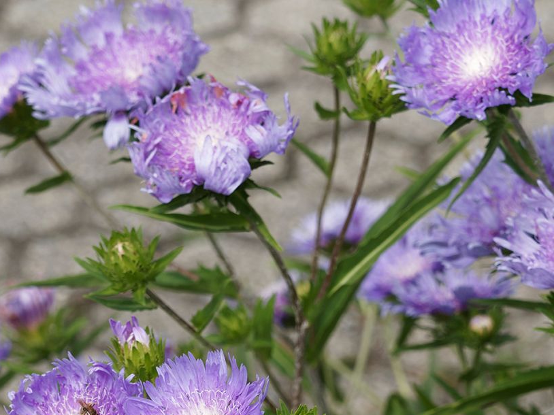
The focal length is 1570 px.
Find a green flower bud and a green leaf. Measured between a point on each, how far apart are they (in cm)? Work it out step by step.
Green flower bud: at (373, 90), depth ≈ 63.2 cm
Green leaf: at (192, 220), depth ≈ 61.9 cm
Gap in the image plane ≈ 9.0 cm
Depth gap = 63.2 - 61.9 = 1.3 cm
Straight-line distance = √(gap in the image plane² + depth gap²) = √(9.0² + 1.3²) = 9.1 cm
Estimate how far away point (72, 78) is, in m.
0.69
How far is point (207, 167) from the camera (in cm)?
59.2
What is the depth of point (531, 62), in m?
0.59
